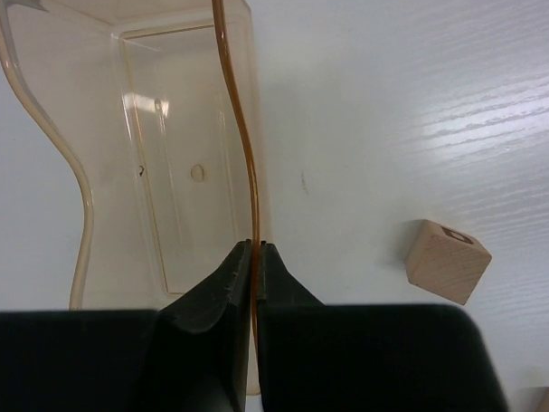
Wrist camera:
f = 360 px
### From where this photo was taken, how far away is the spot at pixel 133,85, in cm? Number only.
16.1

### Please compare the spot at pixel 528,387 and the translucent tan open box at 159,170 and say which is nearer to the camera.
translucent tan open box at 159,170

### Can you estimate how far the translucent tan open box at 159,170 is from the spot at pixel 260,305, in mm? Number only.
111

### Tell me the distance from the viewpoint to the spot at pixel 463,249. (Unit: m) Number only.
0.169

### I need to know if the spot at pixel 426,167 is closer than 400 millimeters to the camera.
yes

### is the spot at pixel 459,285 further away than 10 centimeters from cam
yes

